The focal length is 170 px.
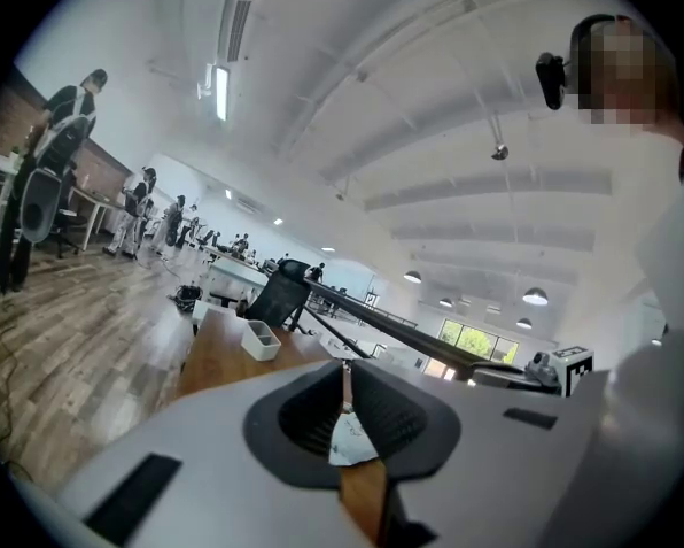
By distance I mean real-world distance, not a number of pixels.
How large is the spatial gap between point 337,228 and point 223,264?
128.19 inches

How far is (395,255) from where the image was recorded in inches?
223.38

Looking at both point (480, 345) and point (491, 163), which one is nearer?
point (491, 163)

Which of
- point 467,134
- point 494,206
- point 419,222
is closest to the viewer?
point 467,134

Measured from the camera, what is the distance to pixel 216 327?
547 millimetres

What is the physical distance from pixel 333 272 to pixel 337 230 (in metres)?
1.845

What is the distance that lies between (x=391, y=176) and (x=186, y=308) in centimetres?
428.5

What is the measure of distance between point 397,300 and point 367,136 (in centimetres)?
483.7

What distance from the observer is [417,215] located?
13.592 feet

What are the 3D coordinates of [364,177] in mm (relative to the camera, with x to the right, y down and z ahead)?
(509, -2225, 3669)

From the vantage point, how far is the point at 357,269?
5850 mm

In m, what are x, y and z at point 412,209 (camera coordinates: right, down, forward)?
(1.767, -1.620, 4.018)

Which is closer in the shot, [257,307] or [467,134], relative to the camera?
[257,307]

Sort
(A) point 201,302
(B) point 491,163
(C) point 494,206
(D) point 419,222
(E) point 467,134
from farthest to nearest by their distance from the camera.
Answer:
(D) point 419,222 > (C) point 494,206 > (B) point 491,163 > (E) point 467,134 > (A) point 201,302

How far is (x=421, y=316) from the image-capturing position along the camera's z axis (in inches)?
233.01

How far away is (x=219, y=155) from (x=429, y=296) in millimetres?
7523

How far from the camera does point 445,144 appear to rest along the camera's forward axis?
6.761 ft

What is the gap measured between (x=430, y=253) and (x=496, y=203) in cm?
278.8

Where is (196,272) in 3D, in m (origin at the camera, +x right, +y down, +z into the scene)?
(-3.383, -0.030, 3.361)

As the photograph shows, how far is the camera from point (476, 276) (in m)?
4.630

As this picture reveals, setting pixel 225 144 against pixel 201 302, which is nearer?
pixel 201 302

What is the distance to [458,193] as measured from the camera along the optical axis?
277.4 cm

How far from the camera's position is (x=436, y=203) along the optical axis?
342.5cm
